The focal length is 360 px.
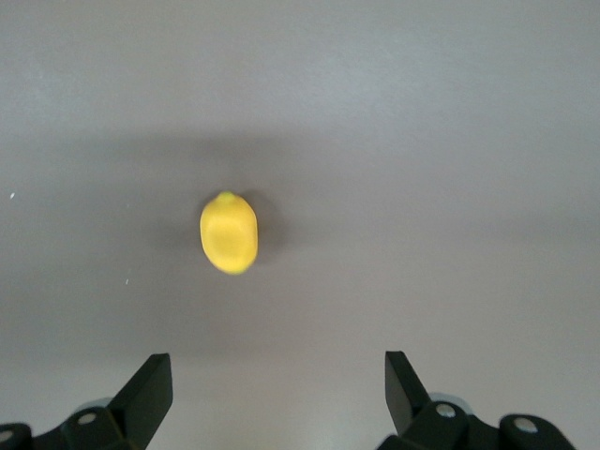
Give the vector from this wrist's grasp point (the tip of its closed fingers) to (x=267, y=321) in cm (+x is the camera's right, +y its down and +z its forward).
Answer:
(-3.4, 6.3, 30.5)

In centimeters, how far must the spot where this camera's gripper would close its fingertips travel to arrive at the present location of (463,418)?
8.5

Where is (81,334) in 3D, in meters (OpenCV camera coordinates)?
(-0.291, 0.142, 0.473)

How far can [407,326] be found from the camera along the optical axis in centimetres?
47.4

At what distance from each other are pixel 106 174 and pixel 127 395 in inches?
14.04

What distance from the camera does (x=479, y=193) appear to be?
16.53 inches

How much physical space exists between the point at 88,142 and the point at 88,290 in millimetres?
185

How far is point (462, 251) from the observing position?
1.450 ft

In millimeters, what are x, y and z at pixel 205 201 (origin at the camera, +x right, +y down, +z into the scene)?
(-112, -29, 421)

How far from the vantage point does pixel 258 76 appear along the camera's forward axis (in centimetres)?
38.0

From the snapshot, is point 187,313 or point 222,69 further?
point 187,313

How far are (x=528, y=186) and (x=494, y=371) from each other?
0.26 m

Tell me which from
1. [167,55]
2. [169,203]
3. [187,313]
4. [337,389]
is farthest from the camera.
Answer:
[337,389]

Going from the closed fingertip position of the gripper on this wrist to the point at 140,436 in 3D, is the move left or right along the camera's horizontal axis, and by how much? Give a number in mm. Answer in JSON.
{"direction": "left", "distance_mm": 44}

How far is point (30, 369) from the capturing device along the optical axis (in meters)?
0.49

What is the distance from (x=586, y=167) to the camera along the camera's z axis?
0.41m

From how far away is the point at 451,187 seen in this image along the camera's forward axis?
41.8 centimetres

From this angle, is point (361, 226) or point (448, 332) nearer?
point (361, 226)

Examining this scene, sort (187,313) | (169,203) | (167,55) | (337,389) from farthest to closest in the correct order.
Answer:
(337,389) → (187,313) → (169,203) → (167,55)

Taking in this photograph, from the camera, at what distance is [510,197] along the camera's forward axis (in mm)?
422

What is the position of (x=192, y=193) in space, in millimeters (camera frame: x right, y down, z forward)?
(-126, -38, 418)

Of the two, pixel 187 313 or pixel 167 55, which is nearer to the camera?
pixel 167 55

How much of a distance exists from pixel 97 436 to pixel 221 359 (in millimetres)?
414

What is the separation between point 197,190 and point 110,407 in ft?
1.06

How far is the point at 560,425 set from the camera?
52.7 cm

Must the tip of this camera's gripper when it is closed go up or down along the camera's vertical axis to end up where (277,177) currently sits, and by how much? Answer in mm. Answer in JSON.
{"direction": "up", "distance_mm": 115}

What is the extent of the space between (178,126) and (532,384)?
1.892 ft
